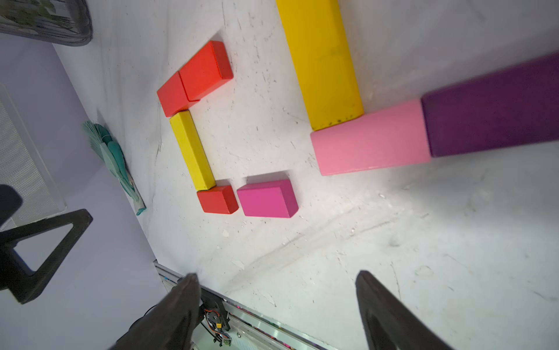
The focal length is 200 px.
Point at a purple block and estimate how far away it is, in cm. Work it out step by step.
Location: (498, 111)
Endpoints: (489, 74), (502, 147)
Span in pixels = sqrt((502 - 489)^2 + (147 - 74)^2) = 74 px
Real span: about 2.8 cm
Distance from the camera = focal length * real span / span in pixels = 200 * 2.8 / 74 = 7.6 cm
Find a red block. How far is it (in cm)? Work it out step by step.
Location: (206, 72)
Endpoints: (195, 54), (216, 87)
Span in pixels = sqrt((216 - 195)^2 + (87 - 54)^2) = 39 px
Real span: about 3.3 cm
Distance from the camera = focal length * real span / span in pixels = 200 * 3.3 / 39 = 16.9 cm
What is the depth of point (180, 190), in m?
0.325
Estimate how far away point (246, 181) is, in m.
0.211
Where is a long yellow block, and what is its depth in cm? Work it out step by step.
Location: (311, 18)
Endpoints: (294, 65), (349, 51)
Span in pixels = sqrt((349 - 294)^2 + (65 - 51)^2) = 57 px
Real span: about 3.2 cm
Distance from the camera = focal length * real span / span in pixels = 200 * 3.2 / 57 = 11.2 cm
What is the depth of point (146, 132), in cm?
33.2
